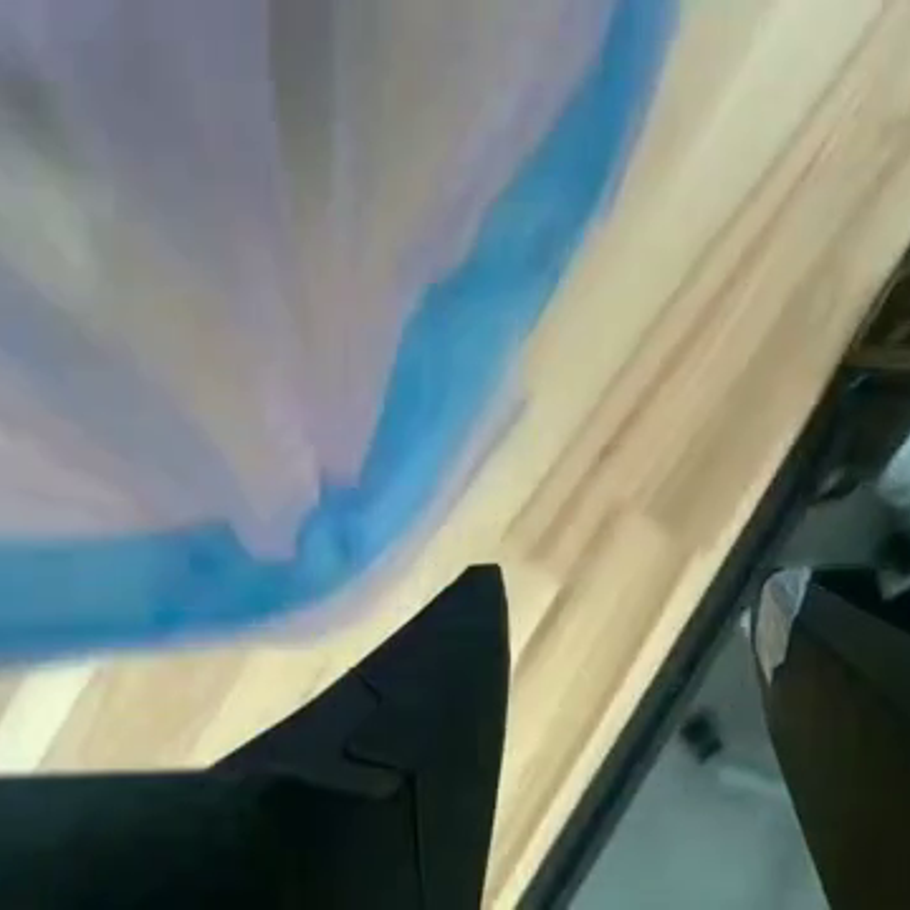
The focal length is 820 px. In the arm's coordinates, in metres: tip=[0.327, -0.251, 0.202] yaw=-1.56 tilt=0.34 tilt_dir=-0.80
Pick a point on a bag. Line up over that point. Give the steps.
Bag: at (168, 231)
Spot straight below the gripper: (459, 456)
Gap right in the image ≈ -0.095 m
Gap up in the image ≈ 0.077 m
Image right, in the arm's axes = (cos(yaw), sin(yaw)) = (cos(-1.56), sin(-1.56)) = (0.011, -1.000)
Image up, in the arm's axes = (-sin(yaw), cos(yaw)) = (1.000, 0.011)
Move = gap right · image right + gap up · image up = -0.095 · (0.011, -1.000) + 0.077 · (1.000, 0.011) = (0.076, 0.096) m
Goal = tip + move = (0.327, -0.251) + (0.076, 0.096) = (0.403, -0.155) m
Length of the move = √(0.076² + 0.096²) = 0.122 m
Lined up already (within 0.02 m)? 0.122 ≥ 0.02, so no
